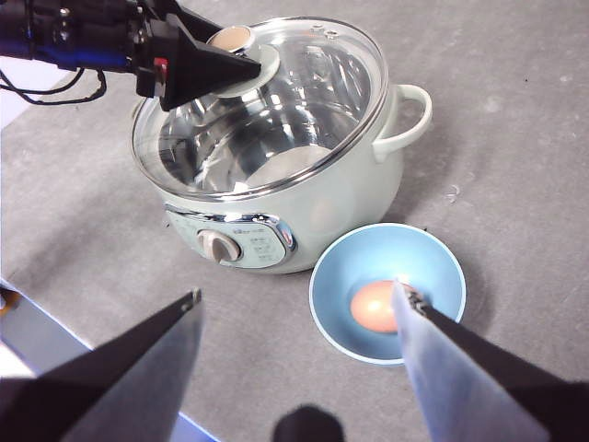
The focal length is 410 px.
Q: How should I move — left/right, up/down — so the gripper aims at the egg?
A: Right by 5.9 centimeters, down by 11.6 centimeters.
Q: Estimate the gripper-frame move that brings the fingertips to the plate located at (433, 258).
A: Right by 11.1 centimeters, down by 8.4 centimeters, forward by 19.8 centimeters.
